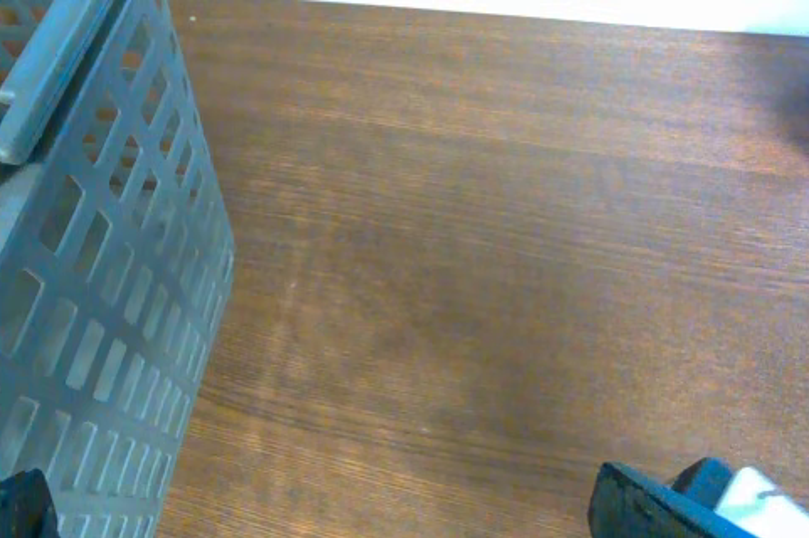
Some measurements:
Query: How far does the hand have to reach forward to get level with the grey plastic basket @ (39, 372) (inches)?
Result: 3.4
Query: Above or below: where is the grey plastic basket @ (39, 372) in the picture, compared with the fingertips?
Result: above
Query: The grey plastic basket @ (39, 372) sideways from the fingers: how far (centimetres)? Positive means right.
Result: -9.9
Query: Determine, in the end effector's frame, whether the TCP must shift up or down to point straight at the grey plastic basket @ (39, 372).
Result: down
